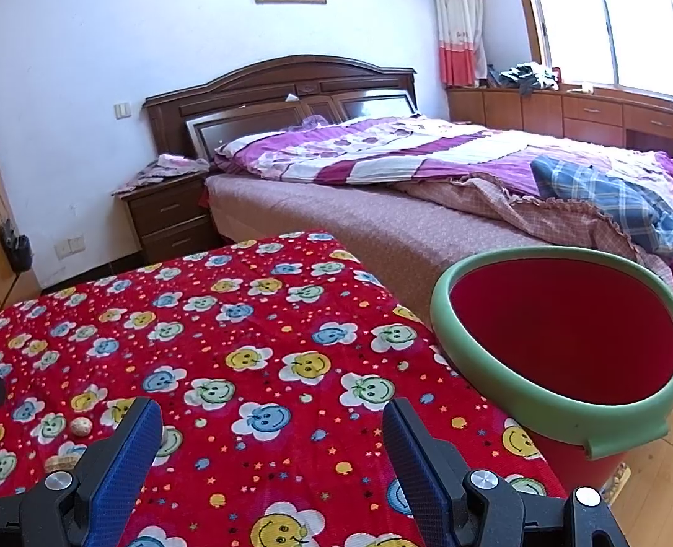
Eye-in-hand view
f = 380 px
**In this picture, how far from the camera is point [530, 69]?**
8.2 ft

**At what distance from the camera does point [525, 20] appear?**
8.4 ft

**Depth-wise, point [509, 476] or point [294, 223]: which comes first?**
Point [509, 476]

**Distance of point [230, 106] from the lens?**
6.9 ft

